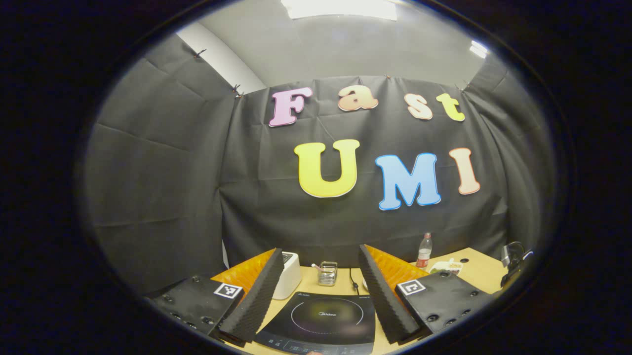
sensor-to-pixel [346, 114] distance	87 cm.
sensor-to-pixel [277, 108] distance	97 cm.
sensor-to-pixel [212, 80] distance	77 cm.
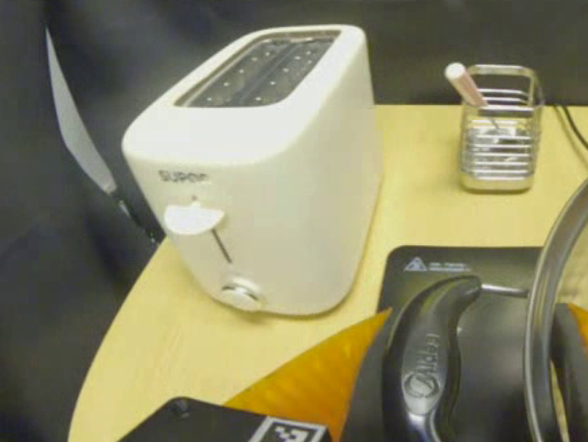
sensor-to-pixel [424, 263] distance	29 cm.
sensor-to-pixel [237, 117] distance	25 cm.
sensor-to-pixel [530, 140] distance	36 cm.
